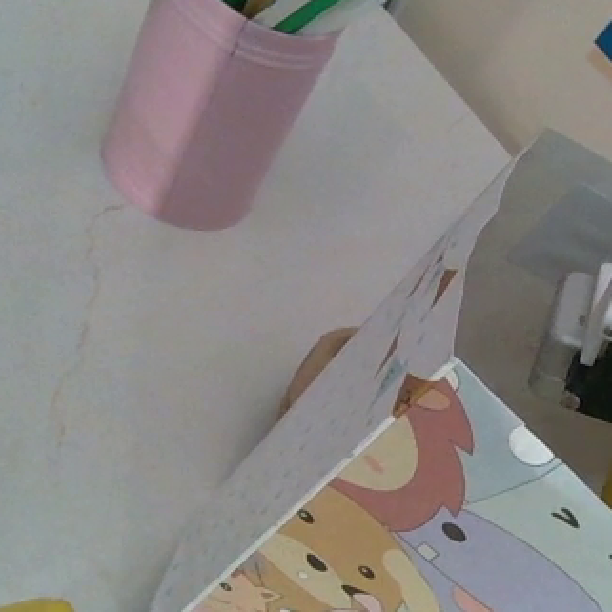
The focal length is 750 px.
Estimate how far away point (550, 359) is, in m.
0.204
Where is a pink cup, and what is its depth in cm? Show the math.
Location: (216, 90)
Edges: (130, 63), (281, 144)
Size in pixels = sqrt((281 - 130)^2 + (144 - 63)^2) = 171 px
True size: about 9.7 cm
Depth = focal length * true size / size in pixels = 750 * 9.7 / 171 = 42.5 cm
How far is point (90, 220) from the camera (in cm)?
45.4
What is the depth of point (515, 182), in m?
0.228
